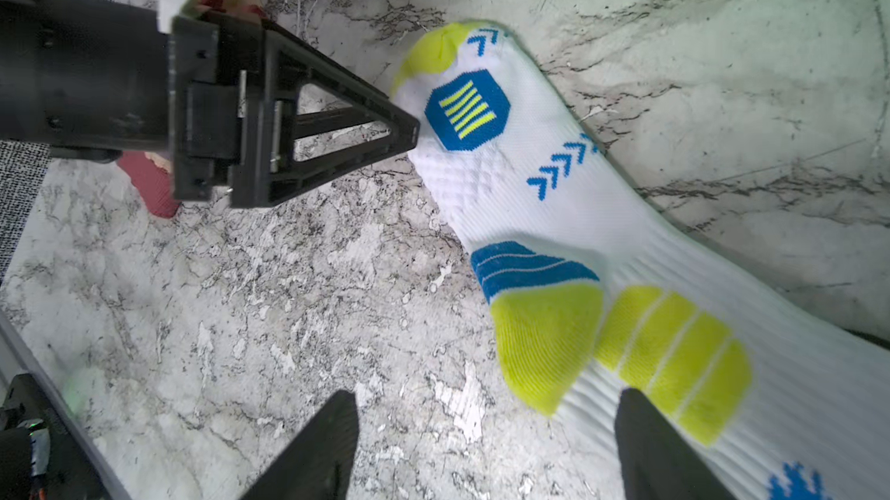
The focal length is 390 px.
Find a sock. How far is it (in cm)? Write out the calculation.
Pixel: (619, 306)
Endpoints: (579, 430), (722, 257)
Size in the image = sqrt((722 - 579)**2 + (430 - 257)**2) = 224 px
True size ~ 9.4 cm
Depth = focal length * true size / size in the image = 390 * 9.4 / 224 = 16.4 cm
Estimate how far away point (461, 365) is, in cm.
21.2
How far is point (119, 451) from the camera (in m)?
0.323
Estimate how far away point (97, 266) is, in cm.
40.2
